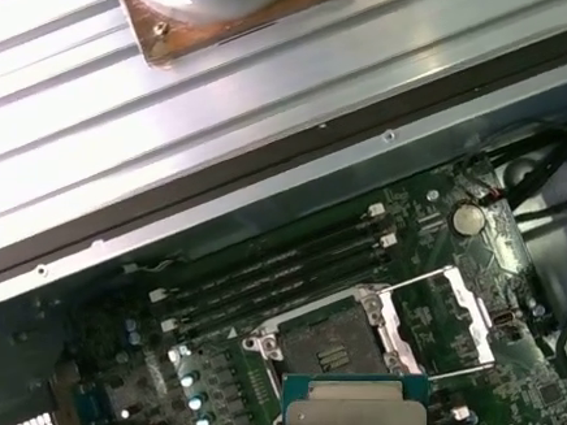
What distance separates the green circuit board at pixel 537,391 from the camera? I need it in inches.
about 12.2 in
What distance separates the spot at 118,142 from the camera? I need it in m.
about 0.384 m
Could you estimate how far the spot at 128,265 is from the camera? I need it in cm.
about 30.0 cm
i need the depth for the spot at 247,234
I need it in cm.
about 33.3 cm
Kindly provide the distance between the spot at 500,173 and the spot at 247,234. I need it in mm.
about 178 mm
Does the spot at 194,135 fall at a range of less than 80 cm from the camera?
yep
